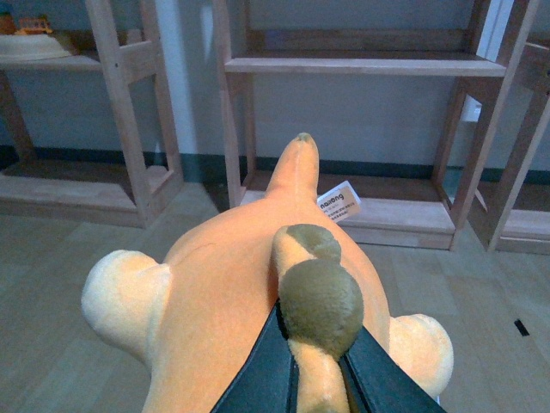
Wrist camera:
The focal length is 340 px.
Q1. camera to the orange-yellow plush animal at pixel (228, 293) distance pls
A1. around 0.117 m

Q2. camera to the surface at (444, 222) distance pls
A2. around 0.954 m

Q3. camera to the surface at (14, 364) distance pls
A3. around 0.673 m

Q4. camera to the surface at (33, 382) distance pls
A4. around 0.649 m

Q5. camera to the surface at (267, 368) distance pls
A5. around 0.065 m

Q6. camera to the surface at (114, 204) distance pls
A6. around 1.060 m

Q7. How far is the surface at (106, 224) from where the picture was taken?
A7. around 1.080 m

